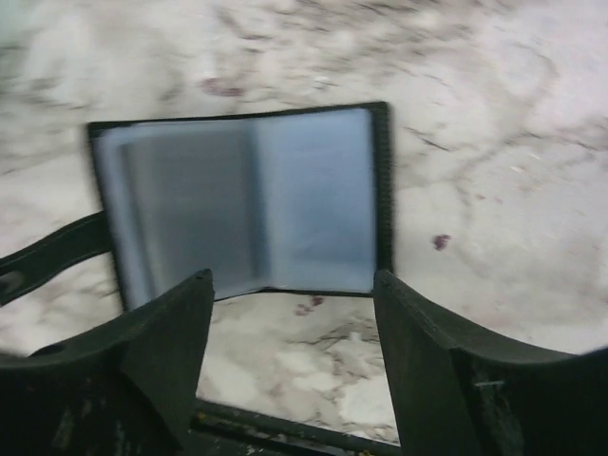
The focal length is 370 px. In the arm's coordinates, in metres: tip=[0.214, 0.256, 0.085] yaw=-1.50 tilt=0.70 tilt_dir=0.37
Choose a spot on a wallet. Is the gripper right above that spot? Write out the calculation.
Wallet: pixel (271, 199)
Spot straight below the gripper: (326, 241)
Error right in the picture ≈ -0.032 m
Error up in the picture ≈ 0.023 m
Picture right, in the arm's axes = (cos(yaw), sin(yaw)) = (cos(-1.50), sin(-1.50)) = (0.071, -0.997)
Picture up, in the arm's axes = (-sin(yaw), cos(yaw)) = (0.997, 0.071)
Move = error right * picture right + error up * picture up = -0.032 * (0.071, -0.997) + 0.023 * (0.997, 0.071) = (0.021, 0.034) m
Target = tip + move = (0.214, 0.256) + (0.021, 0.034) = (0.235, 0.290) m
Distance to move = sqrt(0.021^2 + 0.034^2) = 0.040 m
Lined up (within 0.02 m)? 0.040 >= 0.02, so no
